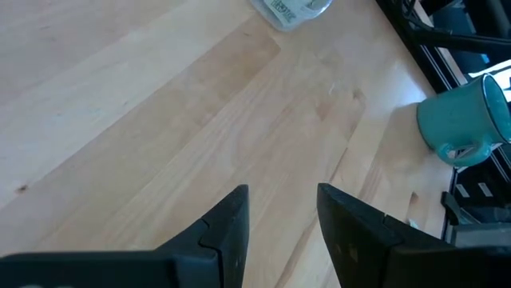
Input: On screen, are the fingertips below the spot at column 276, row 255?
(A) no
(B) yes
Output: A
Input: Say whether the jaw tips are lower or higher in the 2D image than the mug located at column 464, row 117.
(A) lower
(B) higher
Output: A
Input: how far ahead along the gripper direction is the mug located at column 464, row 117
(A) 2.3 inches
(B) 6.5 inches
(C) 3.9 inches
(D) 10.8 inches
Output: D
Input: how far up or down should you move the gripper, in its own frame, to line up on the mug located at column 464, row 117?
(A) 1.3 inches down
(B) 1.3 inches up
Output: A
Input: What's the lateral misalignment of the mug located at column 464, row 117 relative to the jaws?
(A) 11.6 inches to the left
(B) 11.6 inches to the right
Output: B
